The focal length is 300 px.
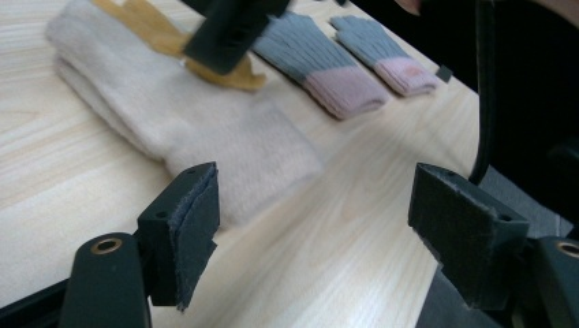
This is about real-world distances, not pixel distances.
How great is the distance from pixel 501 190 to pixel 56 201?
175.4cm

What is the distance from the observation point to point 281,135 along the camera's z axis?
0.195m

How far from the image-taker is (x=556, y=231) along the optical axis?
141.9 cm

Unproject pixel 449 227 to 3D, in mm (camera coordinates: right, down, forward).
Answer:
(45, 18, 82)

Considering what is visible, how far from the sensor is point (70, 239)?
0.134 meters

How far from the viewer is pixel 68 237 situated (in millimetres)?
134

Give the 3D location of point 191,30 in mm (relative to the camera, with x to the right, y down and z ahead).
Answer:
(-88, -120, 266)

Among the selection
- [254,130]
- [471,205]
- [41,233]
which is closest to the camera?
[471,205]

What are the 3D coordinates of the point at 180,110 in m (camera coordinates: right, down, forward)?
(-0.063, -0.031, 0.172)

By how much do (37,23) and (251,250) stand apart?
0.216 m

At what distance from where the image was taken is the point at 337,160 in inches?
9.10

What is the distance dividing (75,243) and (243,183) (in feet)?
0.270

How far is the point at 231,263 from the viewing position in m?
0.154

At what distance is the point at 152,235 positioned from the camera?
0.215 feet

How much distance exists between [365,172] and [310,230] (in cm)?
7.6

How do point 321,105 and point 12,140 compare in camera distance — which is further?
point 321,105

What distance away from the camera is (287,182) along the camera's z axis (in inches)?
7.14

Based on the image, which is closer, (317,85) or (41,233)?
(41,233)

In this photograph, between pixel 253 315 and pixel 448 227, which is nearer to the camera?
pixel 448 227

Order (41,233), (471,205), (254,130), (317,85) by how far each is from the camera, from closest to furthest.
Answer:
(471,205) < (41,233) < (254,130) < (317,85)

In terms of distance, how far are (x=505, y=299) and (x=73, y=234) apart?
0.165m

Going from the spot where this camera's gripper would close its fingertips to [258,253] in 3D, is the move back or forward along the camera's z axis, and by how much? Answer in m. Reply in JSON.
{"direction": "forward", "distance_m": 0.049}

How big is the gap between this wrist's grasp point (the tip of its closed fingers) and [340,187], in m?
0.105

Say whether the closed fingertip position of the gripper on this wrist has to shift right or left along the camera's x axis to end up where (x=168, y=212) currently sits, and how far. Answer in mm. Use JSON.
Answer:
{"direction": "left", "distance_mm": 37}

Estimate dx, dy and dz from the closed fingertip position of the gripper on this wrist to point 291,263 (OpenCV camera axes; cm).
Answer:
(-0.8, 4.8, 5.2)

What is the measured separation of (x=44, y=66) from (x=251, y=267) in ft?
0.592

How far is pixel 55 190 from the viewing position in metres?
0.144
